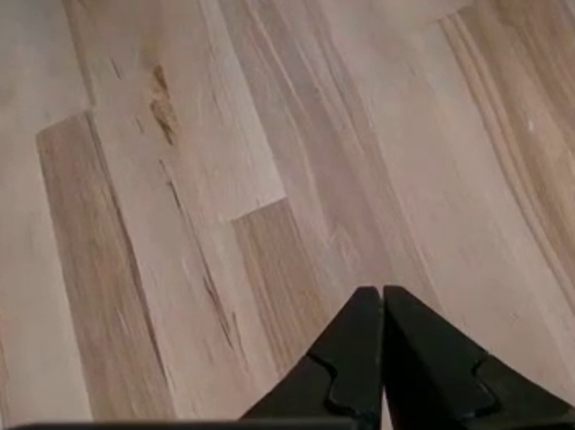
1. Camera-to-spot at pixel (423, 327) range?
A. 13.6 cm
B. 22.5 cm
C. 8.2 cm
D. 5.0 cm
C
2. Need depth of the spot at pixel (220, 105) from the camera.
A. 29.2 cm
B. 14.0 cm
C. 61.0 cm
A
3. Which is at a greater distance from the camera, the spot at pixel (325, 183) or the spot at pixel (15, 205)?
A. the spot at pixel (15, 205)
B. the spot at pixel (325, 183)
A
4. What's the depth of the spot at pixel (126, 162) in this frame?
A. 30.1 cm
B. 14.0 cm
A
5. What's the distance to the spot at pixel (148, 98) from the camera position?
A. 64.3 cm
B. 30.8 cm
B
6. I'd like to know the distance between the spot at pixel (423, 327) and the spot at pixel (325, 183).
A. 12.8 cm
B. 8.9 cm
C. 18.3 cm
C
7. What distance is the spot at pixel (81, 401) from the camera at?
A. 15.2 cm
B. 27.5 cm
B
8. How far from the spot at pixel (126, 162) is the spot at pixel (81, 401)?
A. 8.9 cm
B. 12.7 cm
B
